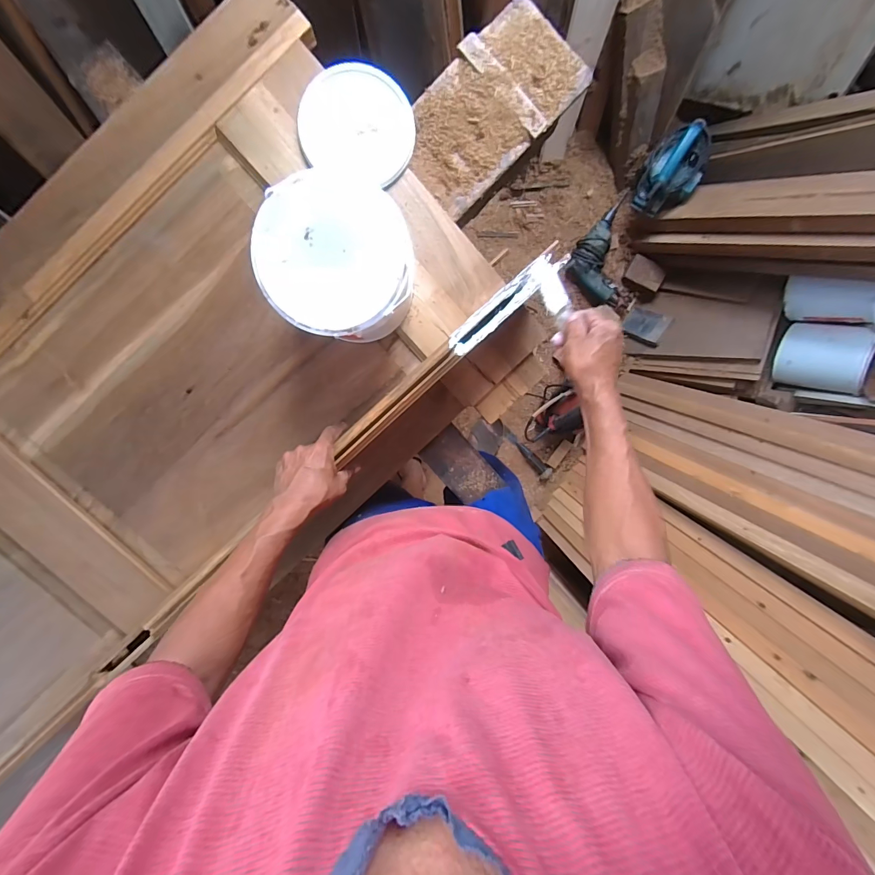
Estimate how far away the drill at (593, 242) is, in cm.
123.1
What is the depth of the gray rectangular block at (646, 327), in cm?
127.6
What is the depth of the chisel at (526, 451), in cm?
136.0
